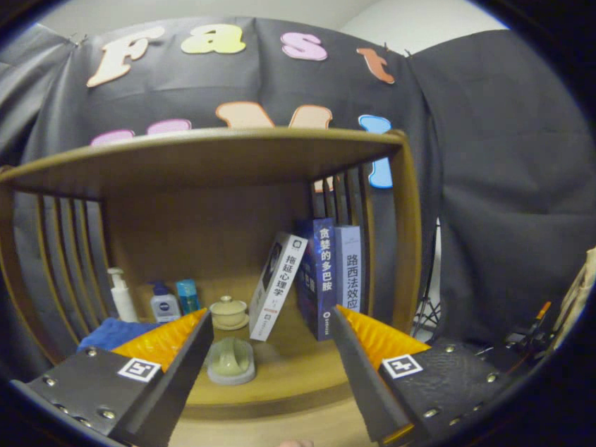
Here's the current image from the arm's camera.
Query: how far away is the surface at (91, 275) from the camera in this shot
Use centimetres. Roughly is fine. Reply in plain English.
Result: The surface at (91, 275) has a depth from the camera of 33 cm.
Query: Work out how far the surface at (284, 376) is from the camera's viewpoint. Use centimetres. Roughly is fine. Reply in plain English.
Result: From where the picture was taken, the surface at (284, 376) is about 29 cm away.
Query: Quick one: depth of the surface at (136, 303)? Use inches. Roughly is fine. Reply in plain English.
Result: The distance from the camera to the surface at (136, 303) is 18 in.
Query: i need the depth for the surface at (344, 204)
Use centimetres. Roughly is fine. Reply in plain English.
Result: The range from the camera to the surface at (344, 204) is 45 cm.
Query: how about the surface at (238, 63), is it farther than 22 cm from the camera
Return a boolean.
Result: true
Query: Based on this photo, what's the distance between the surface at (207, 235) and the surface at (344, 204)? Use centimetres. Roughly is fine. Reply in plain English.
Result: The actual distance between the surface at (207, 235) and the surface at (344, 204) is close to 32 cm.
